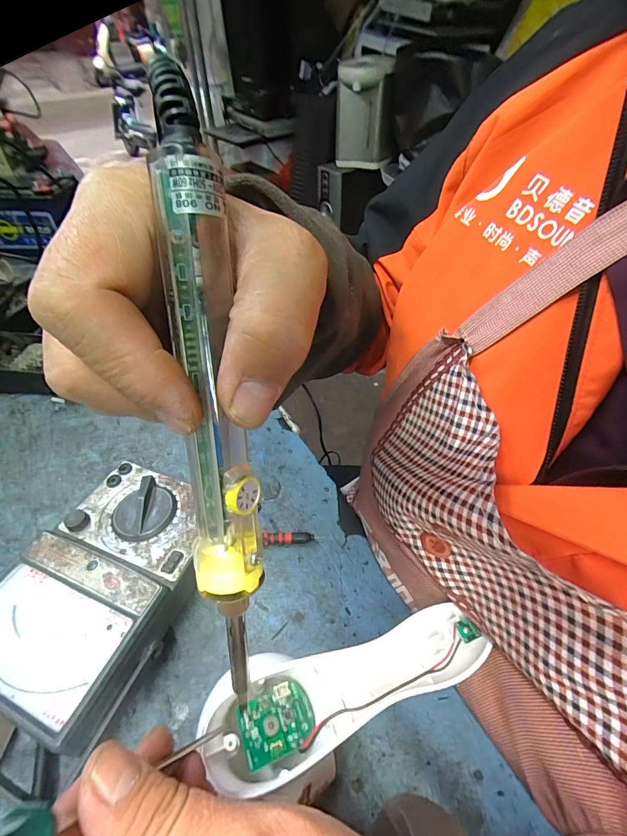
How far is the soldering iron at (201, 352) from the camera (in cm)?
12.7
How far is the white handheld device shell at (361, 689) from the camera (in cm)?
20.9
